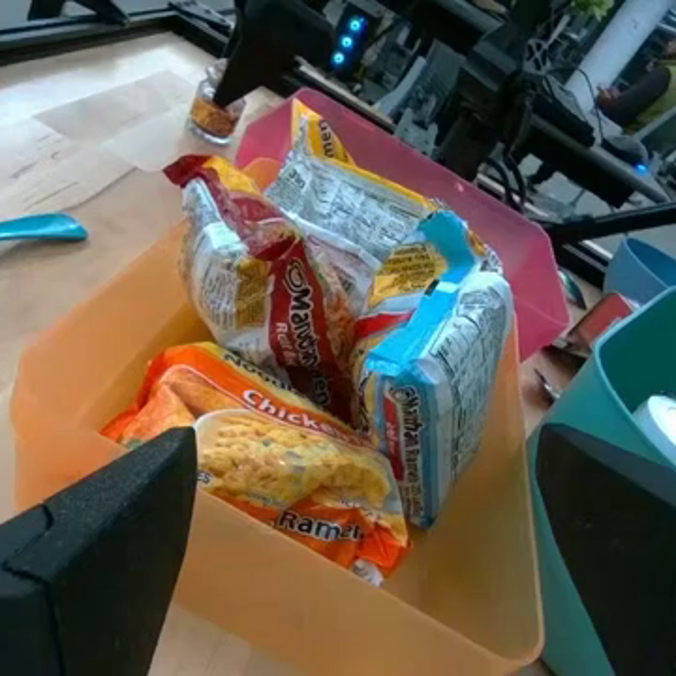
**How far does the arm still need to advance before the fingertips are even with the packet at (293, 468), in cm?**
Approximately 9.3 cm.

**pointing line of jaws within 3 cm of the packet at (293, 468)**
no

